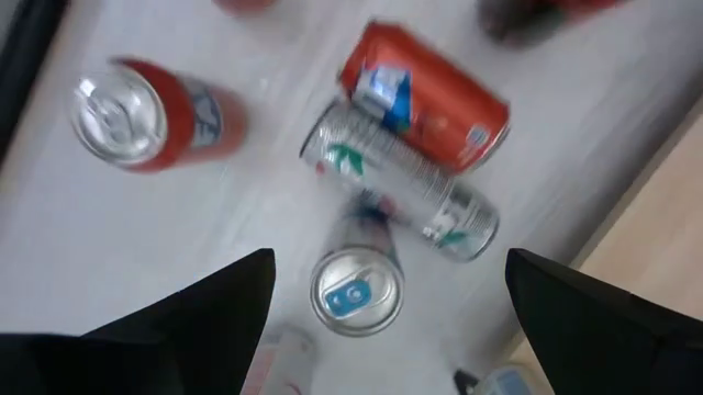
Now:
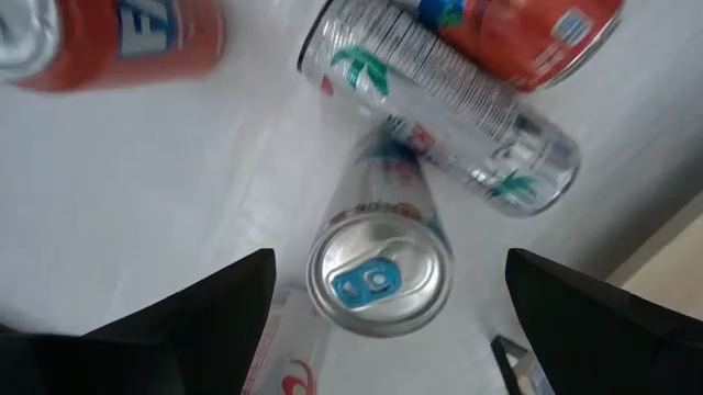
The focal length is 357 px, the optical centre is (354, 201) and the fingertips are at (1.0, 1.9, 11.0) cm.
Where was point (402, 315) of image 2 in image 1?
[372, 321]
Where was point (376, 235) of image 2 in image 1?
[354, 264]
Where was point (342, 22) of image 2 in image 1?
[332, 127]
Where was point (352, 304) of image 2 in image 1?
[339, 313]
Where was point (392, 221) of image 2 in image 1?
[365, 255]
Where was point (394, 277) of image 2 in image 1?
[367, 292]
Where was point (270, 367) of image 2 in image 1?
[268, 388]
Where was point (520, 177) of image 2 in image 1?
[457, 232]
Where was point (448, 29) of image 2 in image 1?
[403, 133]
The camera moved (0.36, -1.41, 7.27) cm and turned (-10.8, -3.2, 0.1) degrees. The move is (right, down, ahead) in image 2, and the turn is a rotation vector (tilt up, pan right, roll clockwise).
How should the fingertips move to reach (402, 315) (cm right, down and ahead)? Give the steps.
In image 1: (372, 321)
Lens distortion: small
Corrected for the turn = (372, 321) rotated by (10.8, 3.2, -0.1) degrees = (391, 250)
Parallax in y = 250 − 315 = -65 px
Pixels from centre = 250 − 201 = 49 px
Depth = (focal length × move down − pixels from centre × move ahead) ÷ parallax = (357 × (-1.41) − 49 × 7.27) ÷ (-65) = (-503.37 − 356.23) ÷ (-65) = -859.6 ÷ (-65) = 13.2 cm
Right of the camera = (x − centre x) × depth ÷ focal length = (402 − 354) × 13.2 ÷ 357 = 1.8 cm
Down from the camera = (y − centre y) × depth ÷ focal length = (315 − 201) × 13.2 ÷ 357 = 4.2 cm
Offset = (right, down, depth) − fingertips = (1.8, 4.2, 13.2) − (1.0, 1.9, 11.0) = (0.8, 2.3, 2.2) cm
Would the fingertips close on that exact spot? no
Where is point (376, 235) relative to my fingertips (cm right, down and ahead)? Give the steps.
In image 1: (354, 264)
Lens distortion: small
Corrected for the turn = (354, 264) rotated by (10.8, 3.2, -0.1) degrees = (374, 196)
Parallax in y = 196 − 235 = -39 px
Pixels from centre = 196 − 201 = -5 px
Depth = (focal length × move down − pixels from centre × move ahead) ÷ parallax = (357 × (-1.41) − (-5) × 7.27) ÷ (-39) = (-503.37 − (-36.35)) ÷ (-39) = -467.02 ÷ (-39) = 12.0 cm
Right of the camera = (x − centre x) × depth ÷ focal length = (376 − 354) × 12.0 ÷ 357 = 0.7 cm
Down from the camera = (y − centre y) × depth ÷ focal length = (235 − 201) × 12.0 ÷ 357 = 1.1 cm
Offset = (right, down, depth) − fingertips = (0.7, 1.1, 12.0) − (1.0, 1.9, 11.0) = (-0.3, -0.8, 1.0) cm
Would the fingertips close on that exact spot? maybe
